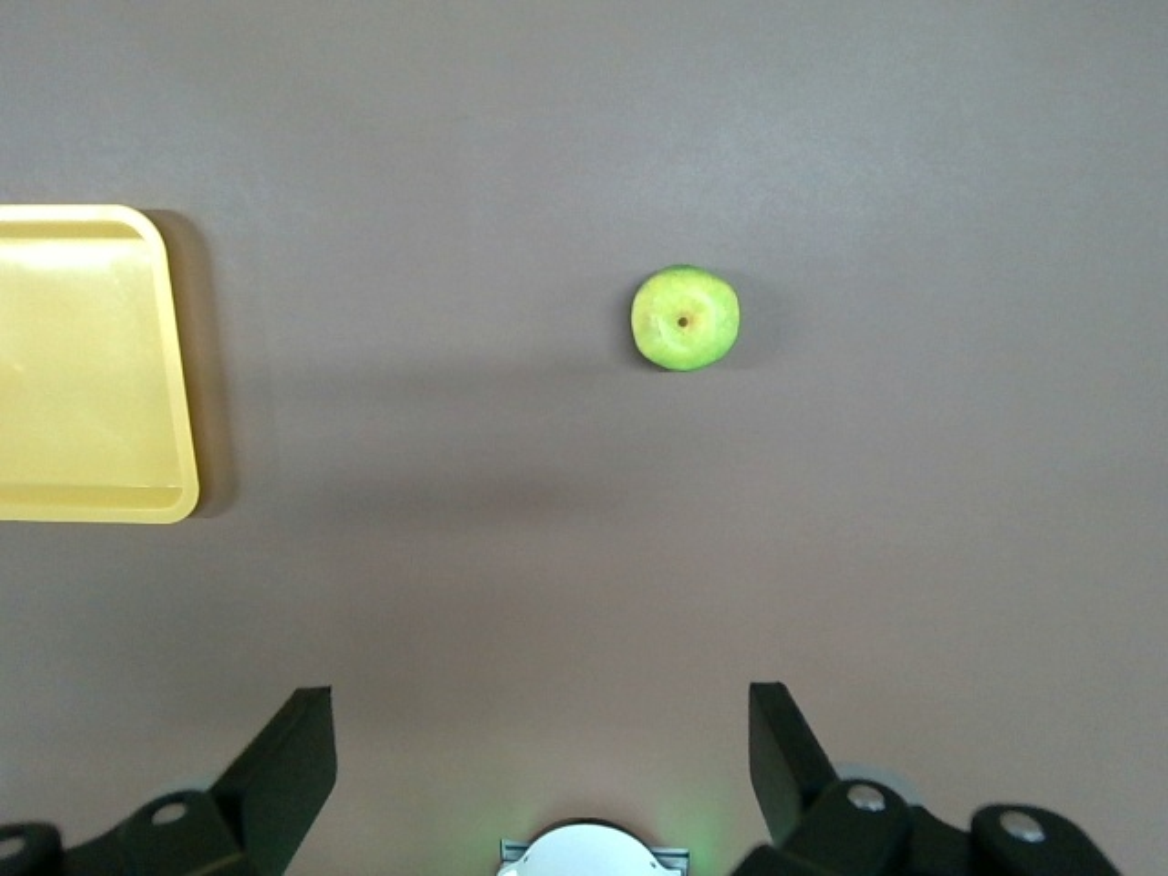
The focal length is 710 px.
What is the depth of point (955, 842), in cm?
10.1
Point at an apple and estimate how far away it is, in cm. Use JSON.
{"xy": [685, 316], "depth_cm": 50.2}
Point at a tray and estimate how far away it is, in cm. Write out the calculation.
Pixel: (90, 367)
Opposite edges: (100, 205), (100, 521)
Apparent size = 521 - 205 = 316 px
True size: about 26.4 cm
Distance from the camera = focal length * true size / apparent size = 710 * 26.4 / 316 = 59.3 cm
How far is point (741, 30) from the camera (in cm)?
50.4
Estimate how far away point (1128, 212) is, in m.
0.515
